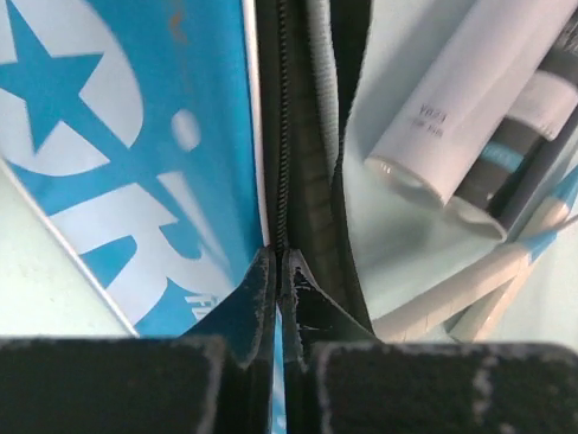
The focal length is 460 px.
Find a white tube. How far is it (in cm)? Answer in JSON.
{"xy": [480, 71], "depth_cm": 31.7}
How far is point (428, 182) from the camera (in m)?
0.30
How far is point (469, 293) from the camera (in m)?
0.35
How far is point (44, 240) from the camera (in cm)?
27.2
